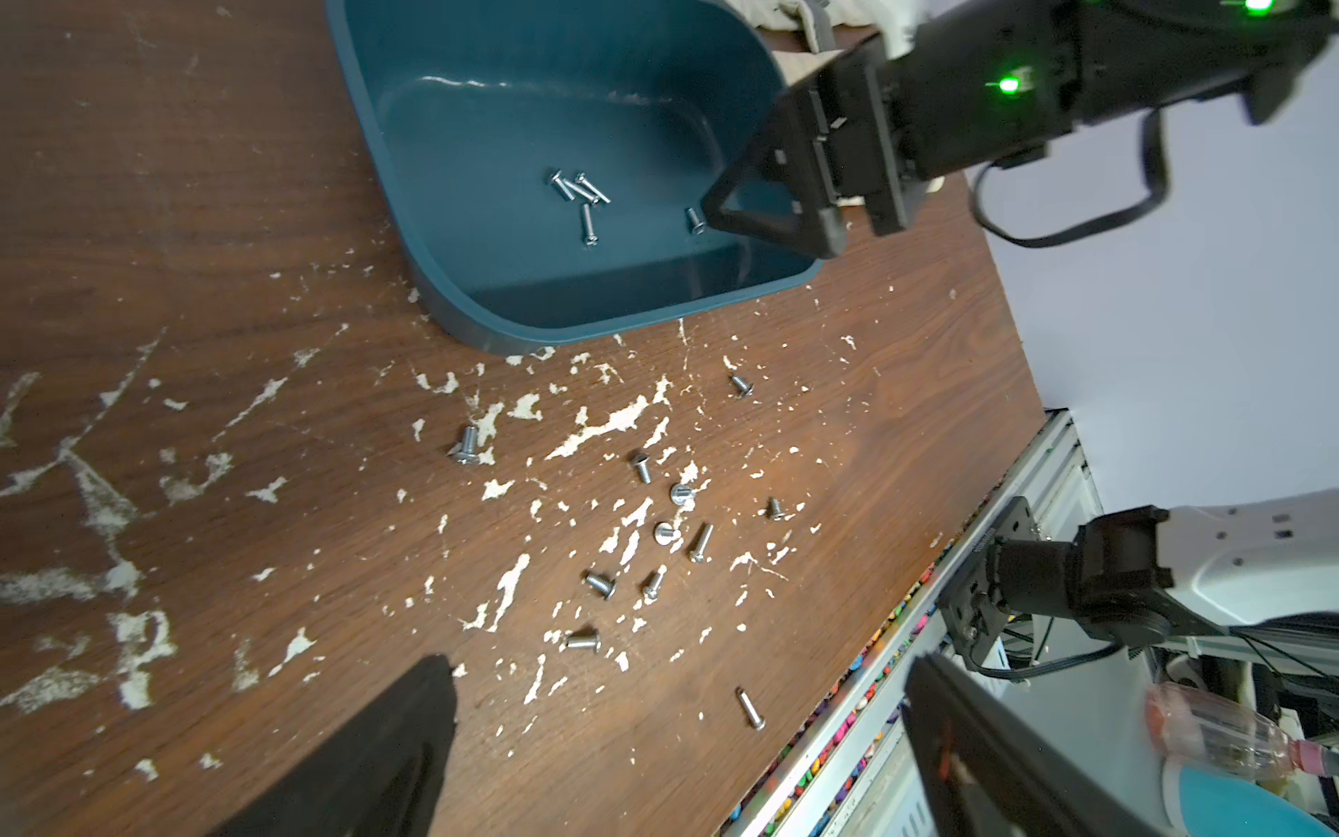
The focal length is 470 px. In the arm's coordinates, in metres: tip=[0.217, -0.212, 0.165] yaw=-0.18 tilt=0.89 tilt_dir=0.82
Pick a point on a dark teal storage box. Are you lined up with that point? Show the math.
Dark teal storage box: at (499, 91)
Going straight down, the gripper lands at: (495, 600)
Gap right in the image ≈ -0.022 m
Gap up in the image ≈ 0.249 m
Image right, in the arm's axes = (cos(yaw), sin(yaw)) = (cos(-0.18), sin(-0.18)) = (0.984, -0.179)
Image up, in the arm's axes = (-sin(yaw), cos(yaw)) = (0.179, 0.984)
Move = gap right · image right + gap up · image up = -0.022 · (0.984, -0.179) + 0.249 · (0.179, 0.984) = (0.023, 0.249) m
Target = tip + move = (0.217, -0.212) + (0.023, 0.249) = (0.240, 0.037) m
Distance to move = √(0.023² + 0.249²) = 0.250 m
Lined up (within 0.02 m)? 0.250 ≥ 0.02, so no
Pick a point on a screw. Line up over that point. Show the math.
Screw: at (755, 719)
Going straight down, the gripper lands at: (495, 600)
Gap right in the image ≈ 0.157 m
Gap up in the image ≈ -0.073 m
Image right, in the arm's axes = (cos(yaw), sin(yaw)) = (cos(-0.18), sin(-0.18)) = (0.984, -0.179)
Image up, in the arm's axes = (-sin(yaw), cos(yaw)) = (0.179, 0.984)
Move = gap right · image right + gap up · image up = 0.157 · (0.984, -0.179) + (-0.073) · (0.179, 0.984) = (0.141, -0.100) m
Target = tip + move = (0.217, -0.212) + (0.141, -0.100) = (0.358, -0.312) m
Distance to move = √(0.141² + (-0.100)²) = 0.173 m
Lined up to begin with (within 0.02 m)? 0.173 ≥ 0.02, so no
